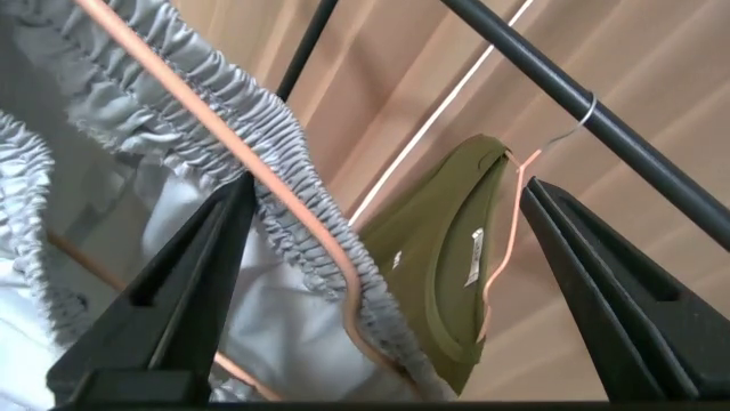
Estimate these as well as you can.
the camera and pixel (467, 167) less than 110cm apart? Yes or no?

yes

